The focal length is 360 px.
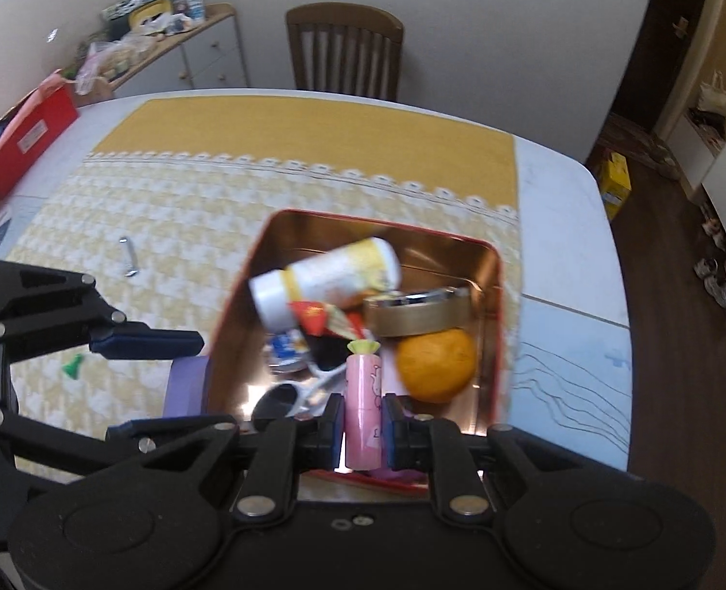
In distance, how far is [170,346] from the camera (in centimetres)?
14.9

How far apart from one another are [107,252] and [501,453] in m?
0.426

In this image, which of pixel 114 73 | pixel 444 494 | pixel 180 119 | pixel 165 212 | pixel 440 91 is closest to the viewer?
pixel 444 494

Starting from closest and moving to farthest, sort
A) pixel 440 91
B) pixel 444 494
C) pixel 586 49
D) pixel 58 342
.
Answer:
pixel 444 494
pixel 58 342
pixel 586 49
pixel 440 91

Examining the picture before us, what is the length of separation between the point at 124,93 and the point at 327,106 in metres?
0.592

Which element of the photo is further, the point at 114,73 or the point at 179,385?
the point at 114,73

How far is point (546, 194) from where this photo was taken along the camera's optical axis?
37.9 cm

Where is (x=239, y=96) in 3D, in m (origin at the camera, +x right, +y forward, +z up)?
(-0.201, 0.503, 0.327)

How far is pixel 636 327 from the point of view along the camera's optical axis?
109.7cm

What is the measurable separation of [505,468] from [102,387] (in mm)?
325

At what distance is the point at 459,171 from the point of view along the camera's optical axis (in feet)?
1.276

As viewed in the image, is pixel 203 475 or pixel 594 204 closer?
pixel 203 475

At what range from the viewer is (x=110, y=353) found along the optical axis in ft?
0.417

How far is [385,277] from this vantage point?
0.850ft

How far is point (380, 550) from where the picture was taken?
0.045m

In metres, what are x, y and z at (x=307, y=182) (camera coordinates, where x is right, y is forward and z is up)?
(-0.061, 0.378, 0.123)

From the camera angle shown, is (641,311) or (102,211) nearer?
(102,211)

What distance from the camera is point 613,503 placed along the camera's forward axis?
46 millimetres

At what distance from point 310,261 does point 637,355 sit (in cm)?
132.9

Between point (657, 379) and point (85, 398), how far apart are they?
1.550m

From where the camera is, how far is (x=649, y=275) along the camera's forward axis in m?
1.232

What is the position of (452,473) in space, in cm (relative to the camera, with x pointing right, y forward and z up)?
(1.8, 6.6, -3.6)

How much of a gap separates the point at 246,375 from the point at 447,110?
1.127 meters
